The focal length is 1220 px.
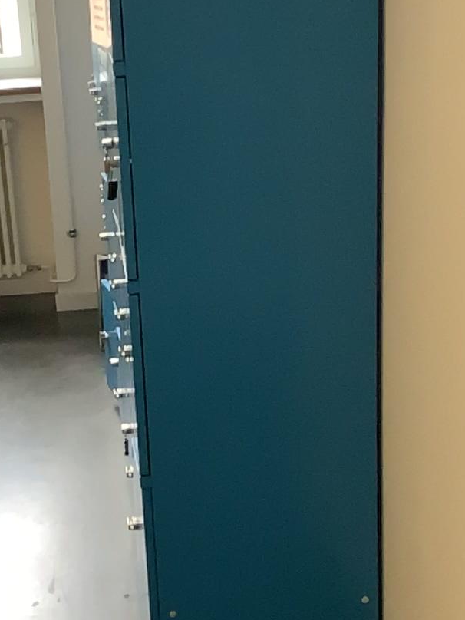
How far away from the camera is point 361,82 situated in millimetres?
2353

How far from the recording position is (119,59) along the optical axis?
2310 millimetres

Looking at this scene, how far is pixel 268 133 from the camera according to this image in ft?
7.72

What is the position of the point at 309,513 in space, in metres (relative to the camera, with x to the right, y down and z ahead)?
(0.16, 0.43, 2.59)

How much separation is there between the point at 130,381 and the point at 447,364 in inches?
26.9

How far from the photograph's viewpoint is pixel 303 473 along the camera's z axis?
2559 mm

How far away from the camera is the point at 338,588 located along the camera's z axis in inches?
104

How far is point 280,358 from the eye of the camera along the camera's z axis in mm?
2482

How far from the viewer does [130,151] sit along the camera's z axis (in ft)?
7.69

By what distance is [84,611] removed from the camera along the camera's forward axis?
2927 mm

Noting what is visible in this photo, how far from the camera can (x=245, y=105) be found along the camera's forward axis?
2334mm

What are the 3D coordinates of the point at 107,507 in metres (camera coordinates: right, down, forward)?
(-0.36, 0.57, 3.48)

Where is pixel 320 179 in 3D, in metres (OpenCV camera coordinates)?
(0.17, -0.25, 2.39)
